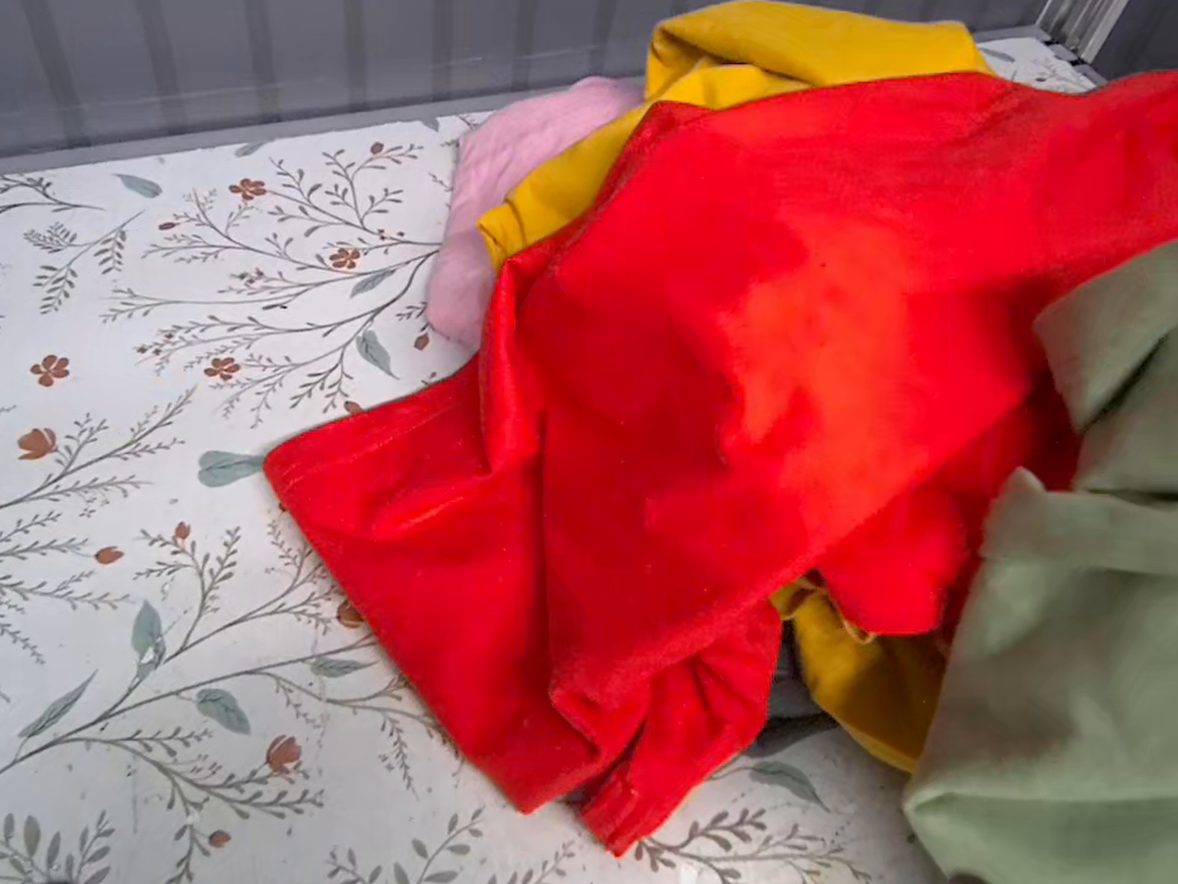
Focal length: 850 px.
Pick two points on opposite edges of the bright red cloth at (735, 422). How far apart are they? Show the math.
True size ≈ 33.3 cm
Edges: (426, 700), (1110, 86)
Size in pixels = √((1110 - 426)² + (700 - 86)²) = 919 px
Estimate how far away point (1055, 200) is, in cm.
28.6
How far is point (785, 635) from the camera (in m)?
0.300
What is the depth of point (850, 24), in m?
0.356
